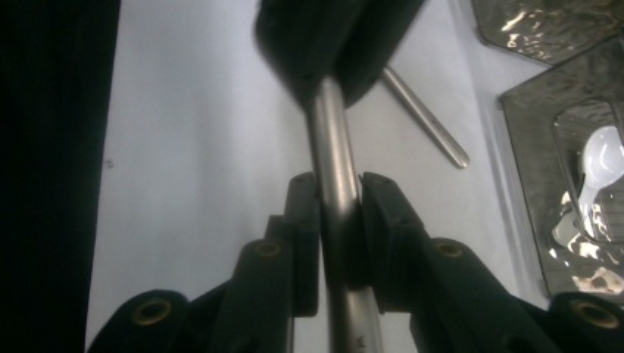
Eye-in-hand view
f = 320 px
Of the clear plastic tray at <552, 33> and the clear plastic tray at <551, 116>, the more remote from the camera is the clear plastic tray at <552, 33>.
